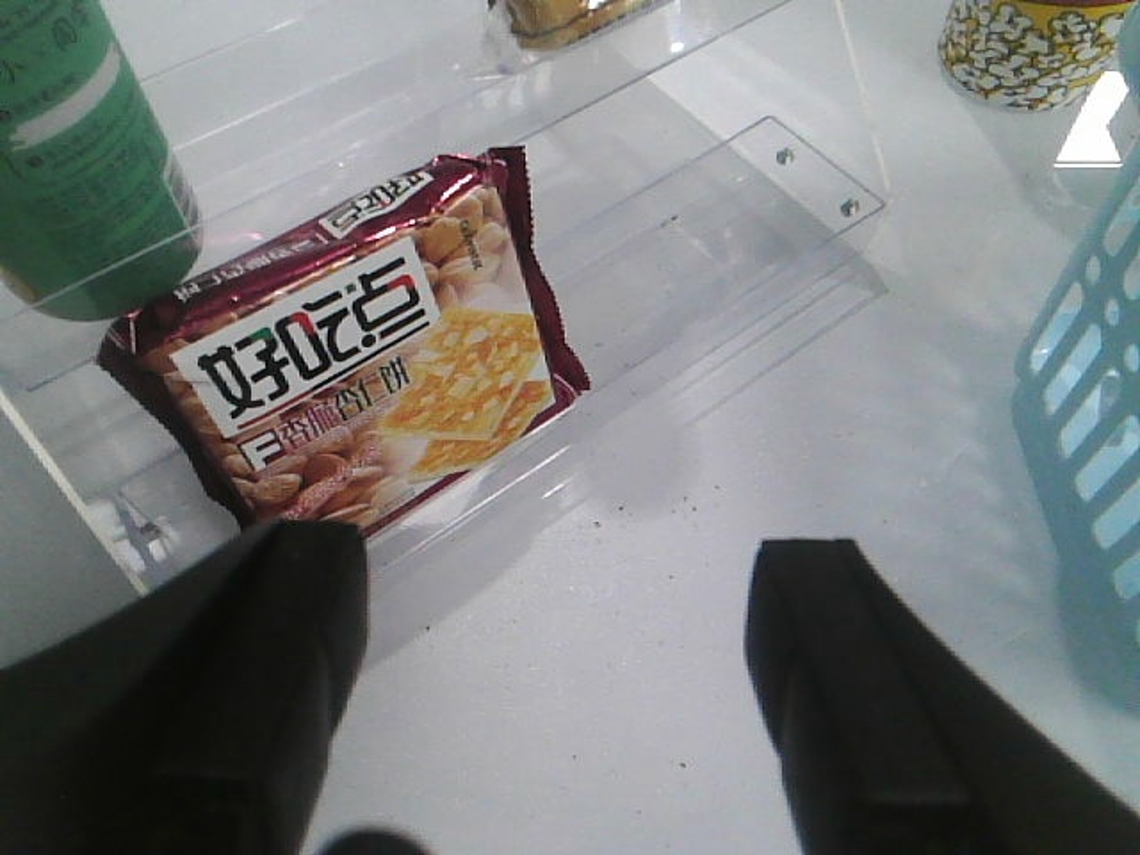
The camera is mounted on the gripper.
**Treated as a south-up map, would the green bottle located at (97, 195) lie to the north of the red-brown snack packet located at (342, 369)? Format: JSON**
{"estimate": "no"}

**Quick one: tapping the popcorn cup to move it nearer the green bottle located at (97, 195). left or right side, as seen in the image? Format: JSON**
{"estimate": "right"}

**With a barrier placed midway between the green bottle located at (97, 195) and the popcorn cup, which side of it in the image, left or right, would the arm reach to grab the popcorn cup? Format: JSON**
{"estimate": "right"}

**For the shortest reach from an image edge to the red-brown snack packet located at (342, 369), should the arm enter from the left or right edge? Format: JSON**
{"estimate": "left"}

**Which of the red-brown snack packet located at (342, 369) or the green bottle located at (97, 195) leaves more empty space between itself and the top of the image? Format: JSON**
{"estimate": "the red-brown snack packet"}

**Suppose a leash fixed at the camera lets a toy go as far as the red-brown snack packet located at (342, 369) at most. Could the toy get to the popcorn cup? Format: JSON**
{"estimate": "no"}

